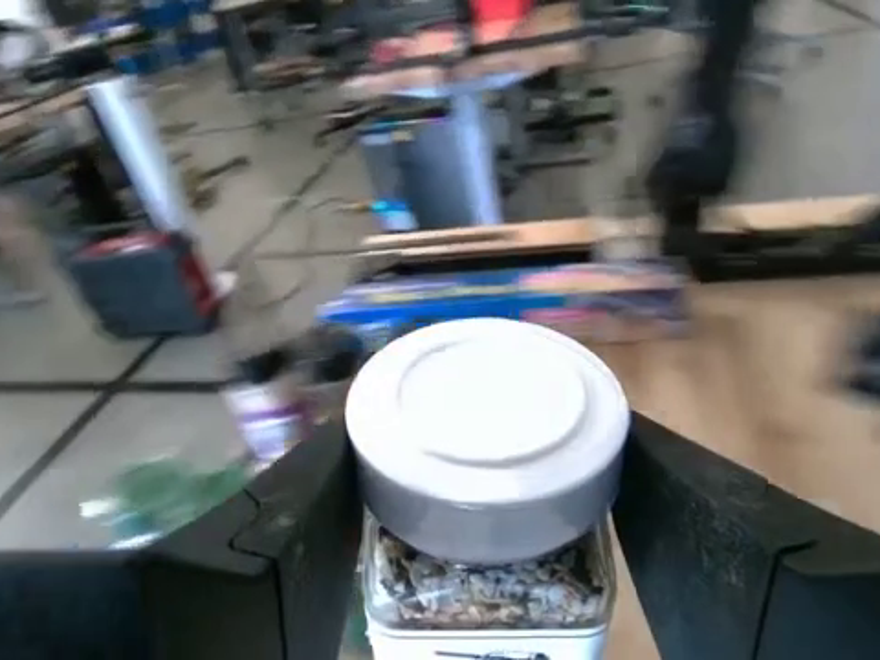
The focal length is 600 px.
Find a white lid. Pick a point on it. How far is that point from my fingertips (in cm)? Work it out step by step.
Where the fingertips would meet: pixel (489, 439), depth ≈ 11.0 cm
White lid: pixel (490, 413), depth ≈ 9.3 cm
Ahead = object depth - fingertip depth = 9.3 - 11.0 = -1.7 cm
Right of the fingertips ≈ -0.1 cm
Down from the fingertips ≈ -0.7 cm
Distance = √(ahead² + right² + down²) = √((-1.7)² + (-0.1)² + (-0.7)²) = 1.8 cm
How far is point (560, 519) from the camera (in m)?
0.086
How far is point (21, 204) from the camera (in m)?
3.319
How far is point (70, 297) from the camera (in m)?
2.953
